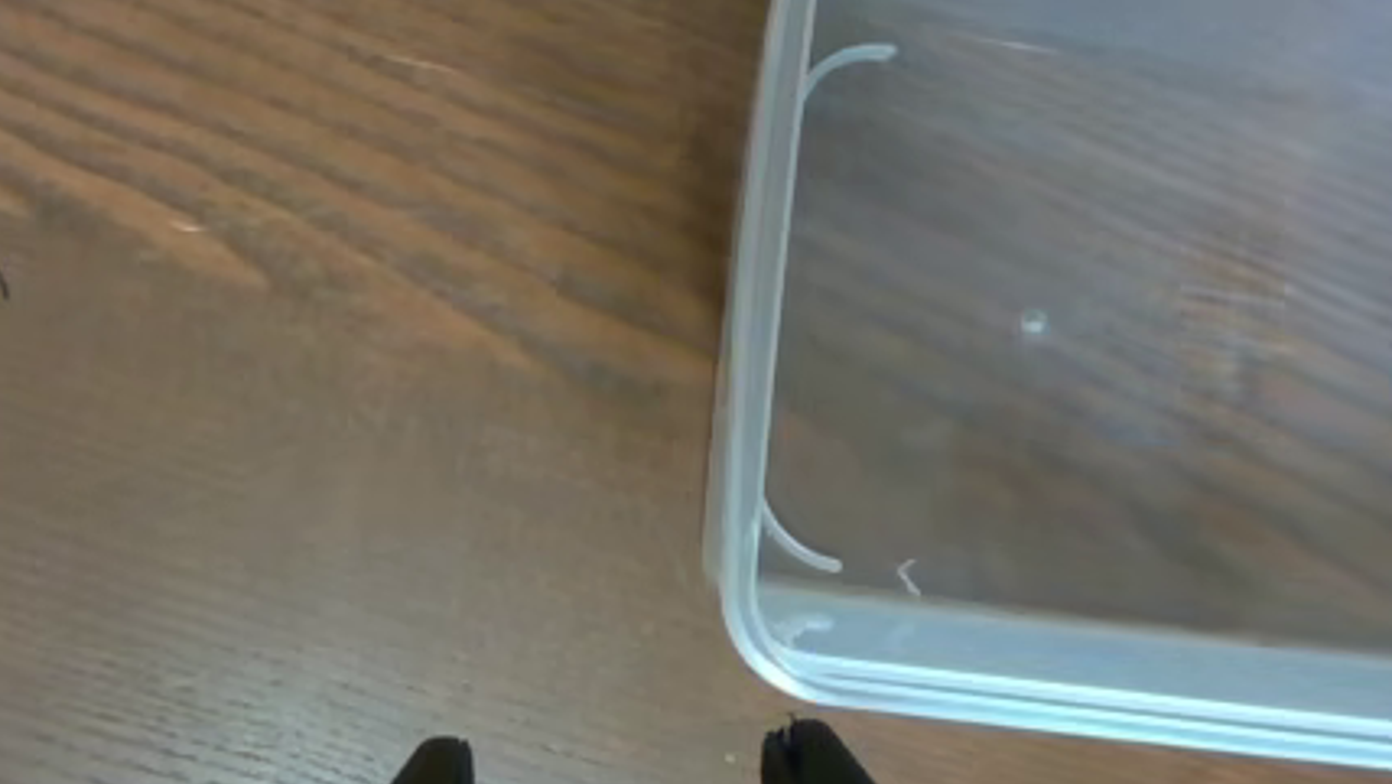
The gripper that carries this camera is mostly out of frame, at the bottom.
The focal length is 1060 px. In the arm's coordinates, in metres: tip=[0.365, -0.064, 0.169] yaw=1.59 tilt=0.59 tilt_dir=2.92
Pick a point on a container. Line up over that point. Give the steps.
Container: at (1204, 450)
Going straight down, the gripper lands at: (552, 611)
Error right in the image: about 0.184 m
Error up in the image: about 0.044 m
Image right, in the arm's axes = (cos(yaw), sin(yaw)) = (cos(1.59), sin(1.59)) = (-0.019, 1.000)
Image up, in the arm's axes = (-sin(yaw), cos(yaw)) = (-1.000, -0.019)
Move = error right * image right + error up * image up = 0.184 * (-0.019, 1.000) + 0.044 * (-1.000, -0.019) = (-0.047, 0.183) m
New position = tip + move = (0.365, -0.064) + (-0.047, 0.183) = (0.318, 0.119) m
Distance to move = sqrt((-0.047)^2 + 0.183^2) = 0.189 m
Lined up to begin with (within 0.02 m)? 0.189 >= 0.02, so no
